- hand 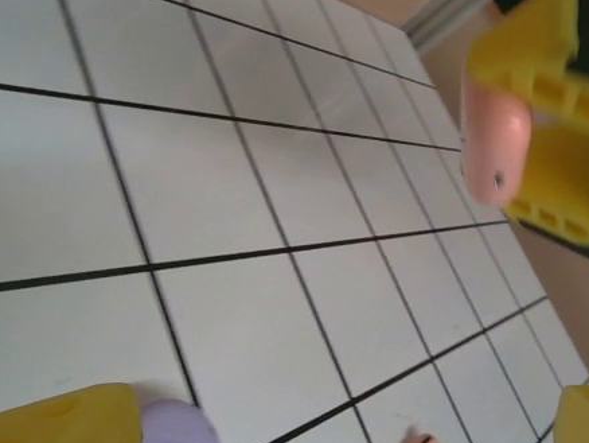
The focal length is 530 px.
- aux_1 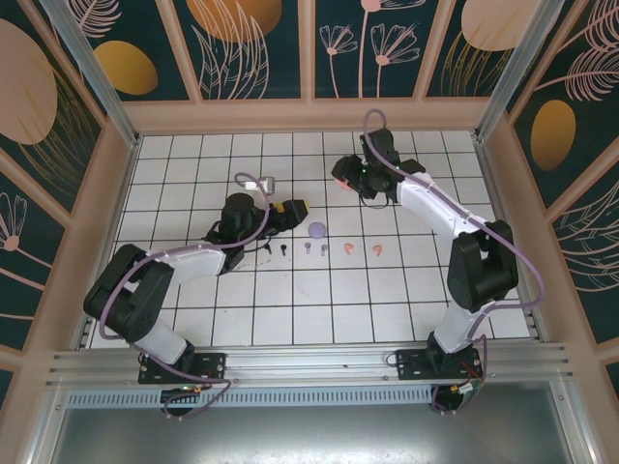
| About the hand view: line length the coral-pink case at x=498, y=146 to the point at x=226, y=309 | 17.0 cm |
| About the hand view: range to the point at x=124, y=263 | 25.9 cm |
